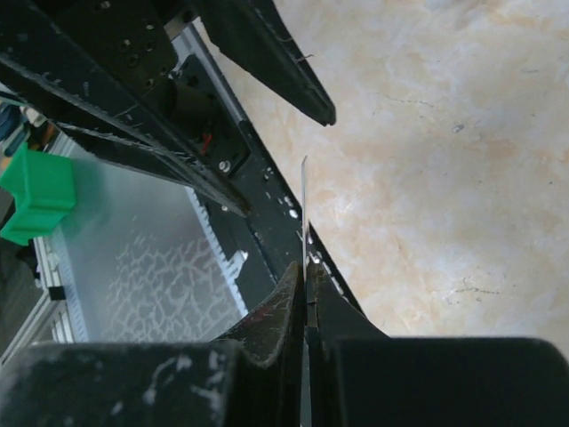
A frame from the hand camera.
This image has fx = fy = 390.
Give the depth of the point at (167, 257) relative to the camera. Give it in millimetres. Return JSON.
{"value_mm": 549}
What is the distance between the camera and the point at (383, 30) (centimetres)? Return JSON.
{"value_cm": 35.9}
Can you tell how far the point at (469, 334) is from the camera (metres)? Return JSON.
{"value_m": 0.286}
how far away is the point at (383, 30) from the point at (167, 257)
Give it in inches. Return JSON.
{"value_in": 15.6}
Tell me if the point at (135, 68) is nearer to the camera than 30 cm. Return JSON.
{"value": true}
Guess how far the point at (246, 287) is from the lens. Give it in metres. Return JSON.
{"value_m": 0.441}
